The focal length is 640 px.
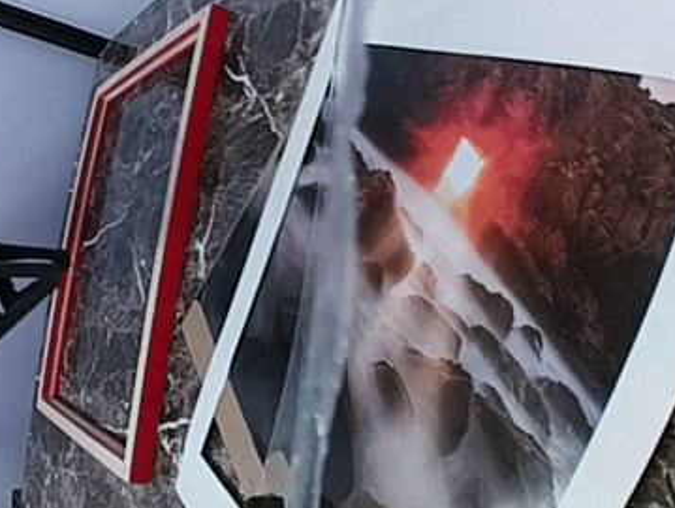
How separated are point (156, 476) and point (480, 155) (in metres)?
0.377

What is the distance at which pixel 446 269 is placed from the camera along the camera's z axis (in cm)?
30.5

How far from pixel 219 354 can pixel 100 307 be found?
0.934ft

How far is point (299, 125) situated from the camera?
430 millimetres

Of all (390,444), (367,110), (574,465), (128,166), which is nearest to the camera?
(574,465)

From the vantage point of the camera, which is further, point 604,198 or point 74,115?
point 74,115

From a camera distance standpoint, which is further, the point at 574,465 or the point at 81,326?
the point at 81,326

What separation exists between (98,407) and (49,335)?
0.647ft

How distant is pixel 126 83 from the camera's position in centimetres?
74.4

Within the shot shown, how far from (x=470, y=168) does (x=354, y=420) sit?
143mm

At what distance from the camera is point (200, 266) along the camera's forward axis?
513 millimetres

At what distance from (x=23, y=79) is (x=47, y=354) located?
437 mm

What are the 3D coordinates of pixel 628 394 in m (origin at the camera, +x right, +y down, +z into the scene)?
(0.110, 0.054, 0.223)

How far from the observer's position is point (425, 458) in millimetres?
292

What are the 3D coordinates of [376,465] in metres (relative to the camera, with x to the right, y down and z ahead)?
(0.021, 0.107, 0.314)

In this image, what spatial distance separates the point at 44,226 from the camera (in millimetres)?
913

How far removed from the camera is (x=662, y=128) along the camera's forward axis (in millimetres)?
228

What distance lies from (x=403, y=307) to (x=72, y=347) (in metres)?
0.552

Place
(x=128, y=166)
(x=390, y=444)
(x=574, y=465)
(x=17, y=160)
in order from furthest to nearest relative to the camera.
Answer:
(x=17, y=160), (x=128, y=166), (x=390, y=444), (x=574, y=465)

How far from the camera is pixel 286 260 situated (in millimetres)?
415

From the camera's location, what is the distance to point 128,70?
0.722m

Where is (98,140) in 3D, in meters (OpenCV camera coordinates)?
(-0.317, -0.149, 0.805)
